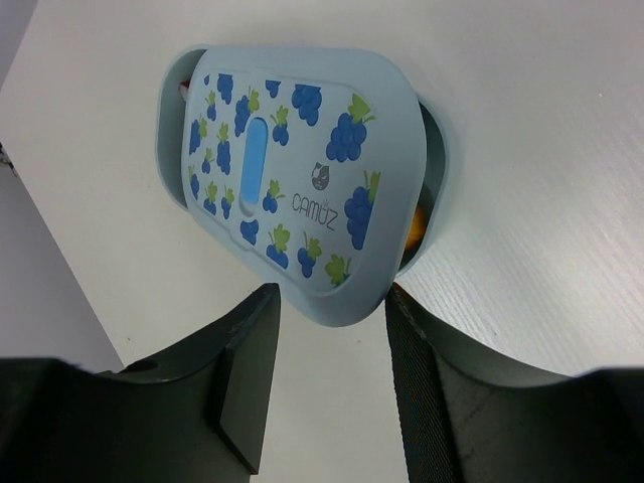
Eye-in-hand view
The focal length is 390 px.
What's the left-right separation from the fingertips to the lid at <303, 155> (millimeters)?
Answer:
It's 11 mm to the left.
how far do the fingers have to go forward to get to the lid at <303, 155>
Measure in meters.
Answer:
About 0.041 m.
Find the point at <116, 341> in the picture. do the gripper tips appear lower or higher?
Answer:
The gripper tips are higher in the picture.
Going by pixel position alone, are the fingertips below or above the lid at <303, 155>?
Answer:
The fingertips appear below the lid at <303, 155> in the image.
